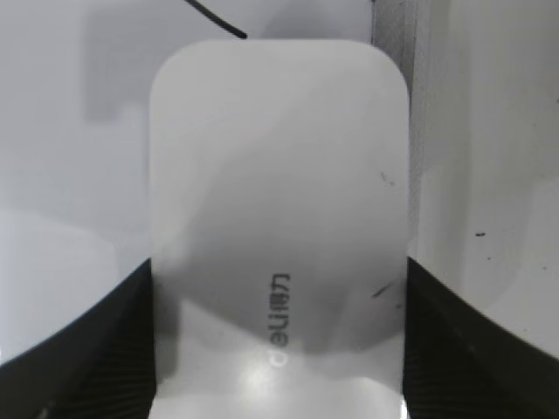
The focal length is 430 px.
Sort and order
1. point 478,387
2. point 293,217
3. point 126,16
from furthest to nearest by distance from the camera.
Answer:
point 126,16 > point 293,217 > point 478,387

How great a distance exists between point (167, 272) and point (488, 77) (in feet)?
0.419

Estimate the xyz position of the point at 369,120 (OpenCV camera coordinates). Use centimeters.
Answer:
(2.0, -1.6, 9.6)

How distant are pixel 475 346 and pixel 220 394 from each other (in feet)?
0.195

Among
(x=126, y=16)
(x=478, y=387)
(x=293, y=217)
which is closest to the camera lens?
(x=478, y=387)

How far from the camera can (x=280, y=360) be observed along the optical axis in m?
0.101

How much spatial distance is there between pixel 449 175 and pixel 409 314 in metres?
0.076

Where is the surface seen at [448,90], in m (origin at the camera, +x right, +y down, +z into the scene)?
(0.059, -0.037, 0.153)

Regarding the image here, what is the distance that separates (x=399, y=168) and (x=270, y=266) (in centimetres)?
3.7

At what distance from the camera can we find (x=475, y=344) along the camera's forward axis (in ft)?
0.246

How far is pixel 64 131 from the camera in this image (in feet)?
0.476

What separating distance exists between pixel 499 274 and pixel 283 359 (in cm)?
10.6

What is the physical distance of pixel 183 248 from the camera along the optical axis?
9.9 cm

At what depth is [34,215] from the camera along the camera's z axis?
0.491 ft

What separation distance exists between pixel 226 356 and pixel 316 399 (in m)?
0.024

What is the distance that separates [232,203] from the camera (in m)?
0.098

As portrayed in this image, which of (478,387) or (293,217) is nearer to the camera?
(478,387)

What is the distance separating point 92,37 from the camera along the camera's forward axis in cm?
14.1

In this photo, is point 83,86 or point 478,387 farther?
point 83,86

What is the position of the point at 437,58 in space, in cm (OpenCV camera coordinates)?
(5.4, -4.7, 15.1)

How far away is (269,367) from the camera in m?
0.101

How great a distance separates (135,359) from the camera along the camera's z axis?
90 millimetres

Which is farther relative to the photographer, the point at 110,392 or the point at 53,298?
the point at 53,298
